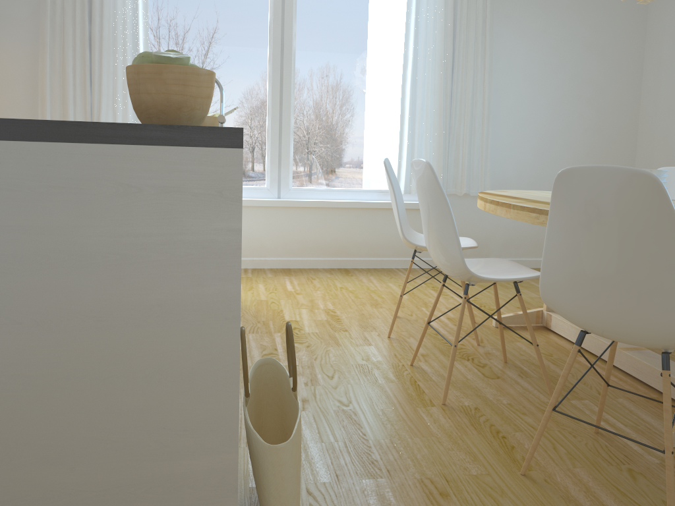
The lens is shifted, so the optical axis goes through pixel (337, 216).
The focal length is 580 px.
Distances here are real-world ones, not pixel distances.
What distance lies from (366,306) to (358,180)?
1.47 m

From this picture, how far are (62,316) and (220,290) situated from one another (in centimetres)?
29

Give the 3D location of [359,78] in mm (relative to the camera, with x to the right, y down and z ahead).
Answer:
(176, -1099, 4662)

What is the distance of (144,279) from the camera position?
3.64ft

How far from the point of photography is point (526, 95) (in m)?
4.82

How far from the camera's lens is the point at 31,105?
4.19 meters

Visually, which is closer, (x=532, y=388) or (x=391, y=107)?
(x=532, y=388)

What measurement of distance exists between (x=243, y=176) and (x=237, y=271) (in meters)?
3.52

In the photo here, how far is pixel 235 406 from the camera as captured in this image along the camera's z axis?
1166 millimetres

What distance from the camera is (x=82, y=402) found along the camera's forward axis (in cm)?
111

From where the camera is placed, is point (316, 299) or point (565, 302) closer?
point (565, 302)

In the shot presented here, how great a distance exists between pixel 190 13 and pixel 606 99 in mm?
3475

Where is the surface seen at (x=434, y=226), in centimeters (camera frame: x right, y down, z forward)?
(37, 4, 222)

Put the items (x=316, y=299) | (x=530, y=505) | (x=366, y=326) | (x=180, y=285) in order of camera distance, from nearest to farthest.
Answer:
1. (x=180, y=285)
2. (x=530, y=505)
3. (x=366, y=326)
4. (x=316, y=299)

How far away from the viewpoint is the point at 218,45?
445 cm

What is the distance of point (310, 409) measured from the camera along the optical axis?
2078 millimetres

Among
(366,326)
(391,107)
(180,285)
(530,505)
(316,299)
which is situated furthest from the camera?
(391,107)

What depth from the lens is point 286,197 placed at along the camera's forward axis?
4632 mm

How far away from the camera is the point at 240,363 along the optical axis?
2.51 metres

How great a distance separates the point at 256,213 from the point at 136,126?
3.48 meters

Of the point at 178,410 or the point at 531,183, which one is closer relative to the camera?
the point at 178,410

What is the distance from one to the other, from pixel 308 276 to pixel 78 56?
2.28 m

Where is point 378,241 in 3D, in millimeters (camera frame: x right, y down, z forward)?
(335, 205, 4738)
